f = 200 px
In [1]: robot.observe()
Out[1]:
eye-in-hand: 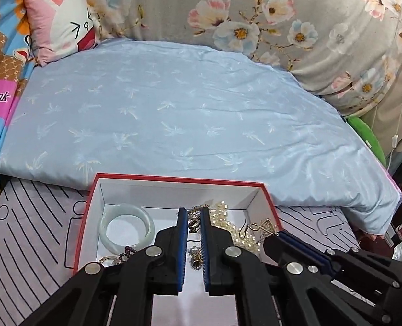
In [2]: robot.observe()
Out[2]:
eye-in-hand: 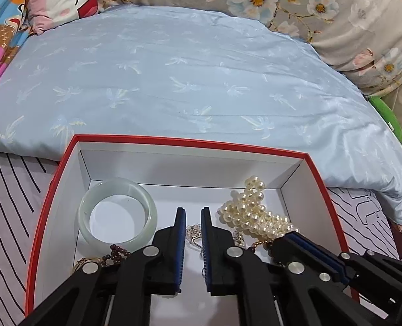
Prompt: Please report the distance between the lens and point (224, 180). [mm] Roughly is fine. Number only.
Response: 204

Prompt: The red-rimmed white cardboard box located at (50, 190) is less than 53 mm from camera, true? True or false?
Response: False.

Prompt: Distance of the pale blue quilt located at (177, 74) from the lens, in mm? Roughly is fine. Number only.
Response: 291

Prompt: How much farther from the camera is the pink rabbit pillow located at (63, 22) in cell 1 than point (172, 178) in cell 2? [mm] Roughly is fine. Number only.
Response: 257

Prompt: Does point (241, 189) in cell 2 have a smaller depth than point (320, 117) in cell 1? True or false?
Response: True.

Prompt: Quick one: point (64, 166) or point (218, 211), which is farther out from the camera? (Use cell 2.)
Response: point (218, 211)

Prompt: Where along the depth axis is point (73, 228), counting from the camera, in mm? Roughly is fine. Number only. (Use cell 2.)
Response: 139

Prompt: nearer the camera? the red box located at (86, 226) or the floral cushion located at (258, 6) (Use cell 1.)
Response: red box

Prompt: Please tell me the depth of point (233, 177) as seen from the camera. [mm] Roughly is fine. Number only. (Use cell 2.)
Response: 202

